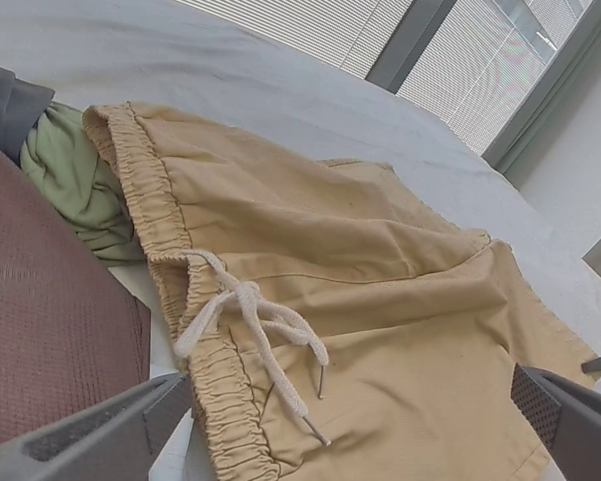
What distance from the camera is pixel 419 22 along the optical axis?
122.6cm

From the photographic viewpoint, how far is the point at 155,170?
0.210m

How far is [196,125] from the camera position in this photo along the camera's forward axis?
285mm

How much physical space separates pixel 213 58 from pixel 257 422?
60.2cm

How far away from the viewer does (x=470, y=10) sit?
1241 millimetres

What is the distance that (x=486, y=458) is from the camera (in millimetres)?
208

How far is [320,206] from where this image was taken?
0.337m

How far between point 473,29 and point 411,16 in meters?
0.352

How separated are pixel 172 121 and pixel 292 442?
9.69 inches

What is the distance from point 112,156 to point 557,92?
7.464 ft

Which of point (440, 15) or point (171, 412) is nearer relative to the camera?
point (171, 412)

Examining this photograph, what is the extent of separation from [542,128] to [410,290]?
214.4 centimetres

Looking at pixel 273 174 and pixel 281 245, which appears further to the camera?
pixel 273 174

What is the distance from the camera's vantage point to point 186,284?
19.7 cm

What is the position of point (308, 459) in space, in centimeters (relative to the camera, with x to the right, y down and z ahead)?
(0.2, 11.6, 16.7)

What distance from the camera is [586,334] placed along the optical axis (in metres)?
0.466

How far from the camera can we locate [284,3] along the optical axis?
1.071m

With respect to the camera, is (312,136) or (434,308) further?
(312,136)

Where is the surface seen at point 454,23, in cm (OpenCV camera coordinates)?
(68.0, -98.1, 126.7)

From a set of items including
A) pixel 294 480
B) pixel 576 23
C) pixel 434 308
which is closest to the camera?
pixel 294 480

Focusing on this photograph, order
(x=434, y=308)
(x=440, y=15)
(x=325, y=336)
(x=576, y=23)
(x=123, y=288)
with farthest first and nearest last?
(x=576, y=23)
(x=440, y=15)
(x=434, y=308)
(x=325, y=336)
(x=123, y=288)

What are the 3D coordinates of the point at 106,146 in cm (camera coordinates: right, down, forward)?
(-13.4, -6.0, 21.5)

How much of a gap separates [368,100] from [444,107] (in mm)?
880
